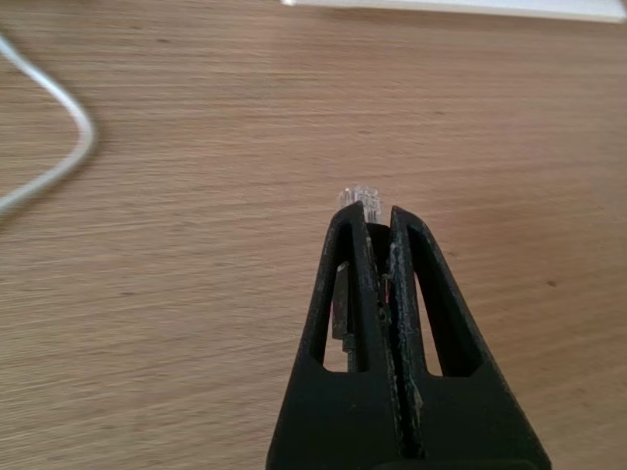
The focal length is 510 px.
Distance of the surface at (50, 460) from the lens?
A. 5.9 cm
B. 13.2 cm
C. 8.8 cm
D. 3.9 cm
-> B
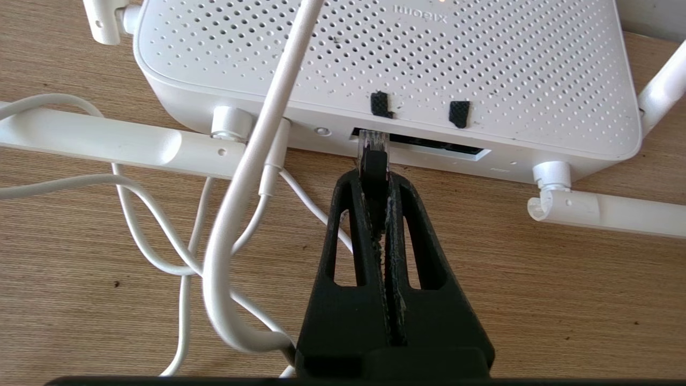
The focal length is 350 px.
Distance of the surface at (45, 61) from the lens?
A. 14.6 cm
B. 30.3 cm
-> A
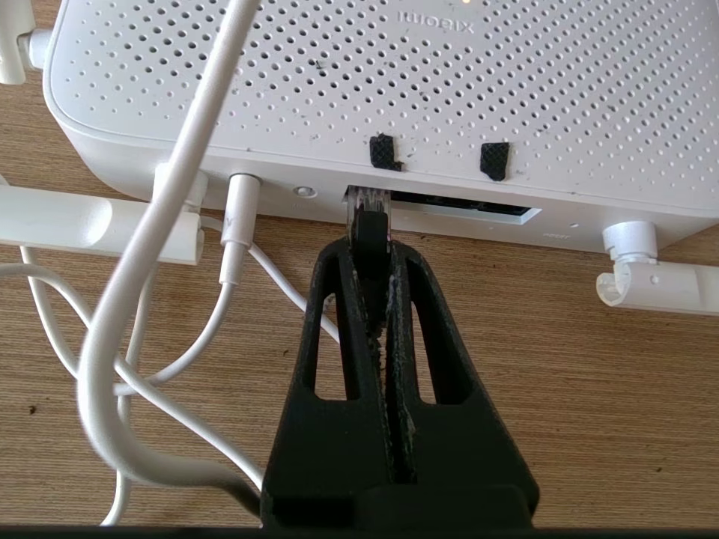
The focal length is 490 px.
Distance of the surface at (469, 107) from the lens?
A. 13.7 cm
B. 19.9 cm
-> A
